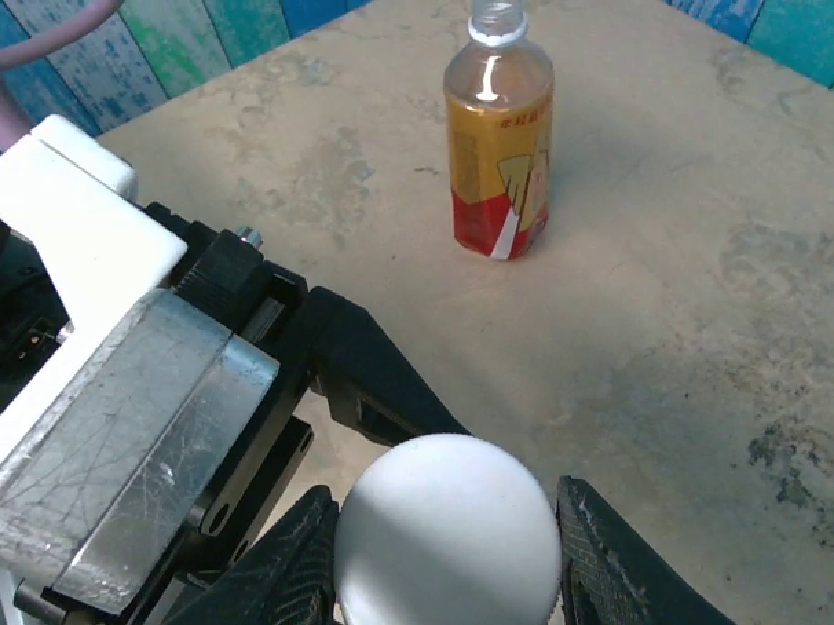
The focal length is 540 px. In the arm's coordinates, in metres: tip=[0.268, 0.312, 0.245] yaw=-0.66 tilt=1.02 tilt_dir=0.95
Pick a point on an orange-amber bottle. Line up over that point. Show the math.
Orange-amber bottle: at (498, 138)
Where the gripper would land: (449, 511)
Offset right in the picture ~ 0.021 m
Offset up in the picture ~ 0.232 m
Picture right, in the arm's axes = (cos(yaw), sin(yaw)) = (cos(-0.66), sin(-0.66)) = (0.790, -0.613)
Picture up, in the arm's axes = (-sin(yaw), cos(yaw)) = (0.613, 0.790)
Move = offset right * picture right + offset up * picture up = 0.021 * (0.790, -0.613) + 0.232 * (0.613, 0.790) = (0.159, 0.170) m
New position = tip + move = (0.268, 0.312) + (0.159, 0.170) = (0.427, 0.482) m
Distance to move = sqrt(0.159**2 + 0.170**2) = 0.233 m
Lined up to begin with (within 0.02 m)? 0.233 >= 0.02, so no
